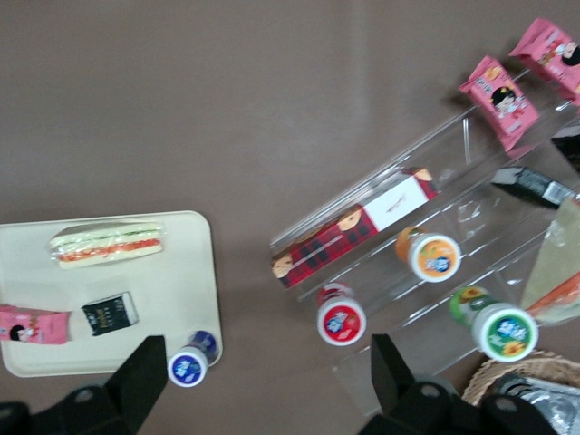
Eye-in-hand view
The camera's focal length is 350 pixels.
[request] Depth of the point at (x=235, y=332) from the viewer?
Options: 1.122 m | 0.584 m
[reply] 0.584 m
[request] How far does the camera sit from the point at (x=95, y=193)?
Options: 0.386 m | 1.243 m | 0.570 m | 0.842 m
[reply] 0.570 m
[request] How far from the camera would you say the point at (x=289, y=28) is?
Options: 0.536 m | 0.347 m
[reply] 0.536 m
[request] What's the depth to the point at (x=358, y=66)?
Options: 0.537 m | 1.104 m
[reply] 0.537 m
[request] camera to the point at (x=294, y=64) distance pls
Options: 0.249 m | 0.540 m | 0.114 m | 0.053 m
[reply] 0.540 m
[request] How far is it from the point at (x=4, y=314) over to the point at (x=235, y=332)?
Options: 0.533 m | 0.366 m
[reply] 0.366 m
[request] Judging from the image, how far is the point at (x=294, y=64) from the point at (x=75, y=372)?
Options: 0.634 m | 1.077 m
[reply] 0.634 m
